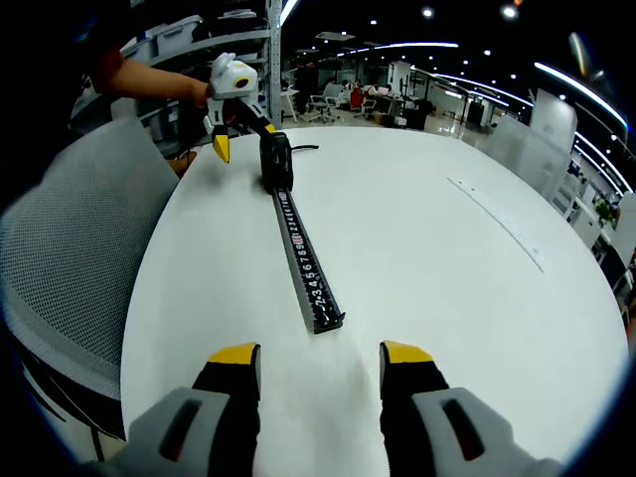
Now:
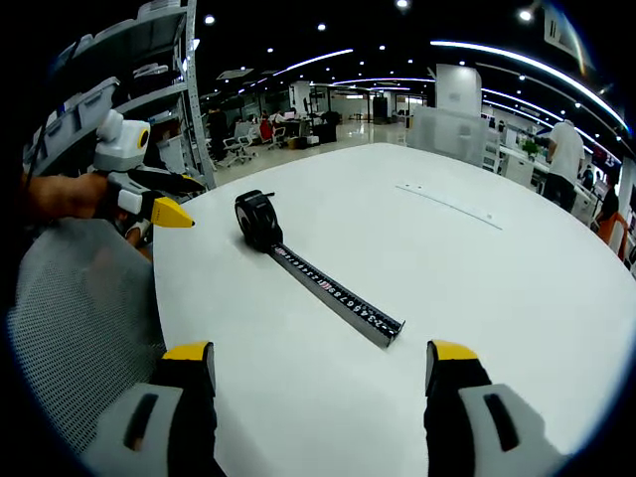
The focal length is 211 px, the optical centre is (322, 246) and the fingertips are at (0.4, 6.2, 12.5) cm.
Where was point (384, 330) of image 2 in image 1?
[319, 313]
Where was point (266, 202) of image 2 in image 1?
[284, 145]
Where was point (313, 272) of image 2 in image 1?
[296, 224]
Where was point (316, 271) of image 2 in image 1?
[299, 224]
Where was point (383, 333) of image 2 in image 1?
[314, 313]
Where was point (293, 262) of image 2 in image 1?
[285, 209]
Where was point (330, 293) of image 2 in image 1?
[295, 249]
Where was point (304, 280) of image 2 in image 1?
[283, 228]
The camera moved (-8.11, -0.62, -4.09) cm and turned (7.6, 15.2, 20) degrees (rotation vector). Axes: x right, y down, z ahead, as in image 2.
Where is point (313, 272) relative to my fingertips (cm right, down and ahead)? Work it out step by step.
In image 1: (296, 224)
Lens distortion: small
Corrected for the turn = (296, 224) rotated by (-7.6, -15.2, -20) degrees = (235, 272)
Parallax in x = 235 - 313 = -78 px
Pixels from centre = 235 - 322 = -87 px
Depth = (focal length * move right - pixels from centre * move ahead) / parallax = (211 * (-8.11) - (-87) * (-4.09)) / (-78) = (-1711.21 - 355.83) / (-78) = -2067.04 / (-78) = 26.5 cm
Right of the camera = (x - centre x) * depth / focal length = (313 - 322) * 26.5 / 211 = -1.1 cm
Down from the camera = (y - centre y) * depth / focal length = (272 - 246) * 26.5 / 211 = 3.3 cm
Offset = (right, down, depth) - fingertips = (-1.1, 3.3, 26.5) - (0.4, 6.2, 12.5) = (-1.5, -2.9, 14.0) cm
Would the fingertips close on that exact spot? no
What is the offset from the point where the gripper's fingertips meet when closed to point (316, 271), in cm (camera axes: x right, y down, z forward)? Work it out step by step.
In image 1: (299, 224)
Lens distortion: small
Corrected for the turn = (299, 224) rotated by (-7.6, -15.2, -20) degrees = (239, 271)
Parallax in x = 239 - 316 = -77 px
Pixels from centre = 239 - 322 = -83 px
Depth = (focal length * move right - pixels from centre * move ahead) / parallax = (211 * (-8.11) - (-83) * (-4.09)) / (-77) = (-1711.21 - 339.47) / (-77) = -2050.68 / (-77) = 26.6 cm
Right of the camera ~ -0.8 cm
Down from the camera ~ 3.3 cm
Offset = (right, down, depth) - fingertips = (-0.8, 3.3, 26.6) - (0.4, 6.2, 12.5) = (-1.2, -2.9, 14.1) cm
Would the fingertips close on that exact spot? no
